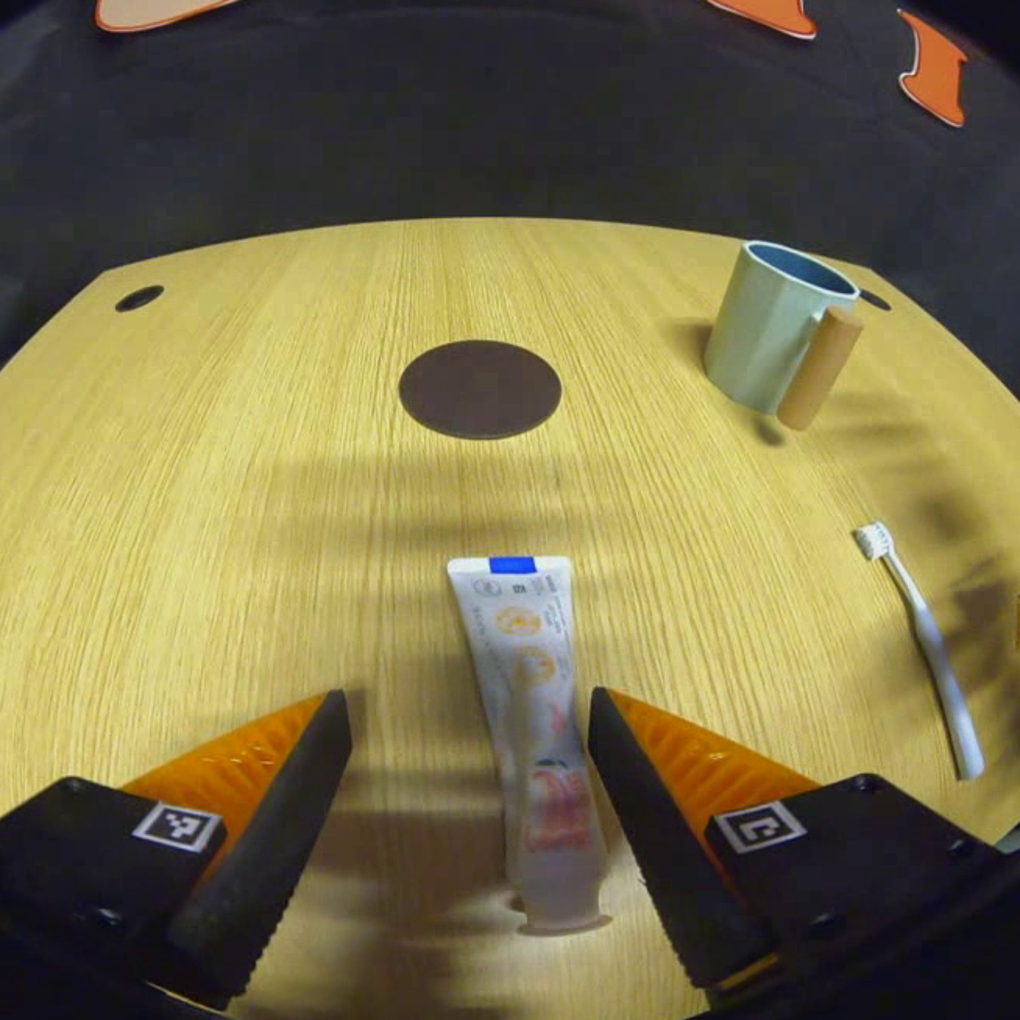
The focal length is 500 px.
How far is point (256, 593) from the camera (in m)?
0.192
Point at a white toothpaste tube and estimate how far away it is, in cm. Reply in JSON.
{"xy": [531, 729], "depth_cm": 14.9}
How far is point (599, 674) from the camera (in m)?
0.171
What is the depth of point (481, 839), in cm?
12.9
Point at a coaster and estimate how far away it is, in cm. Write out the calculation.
Pixel: (481, 389)
Edge pixels: (398, 390), (560, 390)
Span in the image = 560 − 398 = 162 px
Physical span ≈ 9.1 cm
Distance = focal length × physical span ÷ span in the image = 500 × 9.1 ÷ 162 = 28.1 cm
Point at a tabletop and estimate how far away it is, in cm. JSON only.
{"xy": [130, 541], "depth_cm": 20.6}
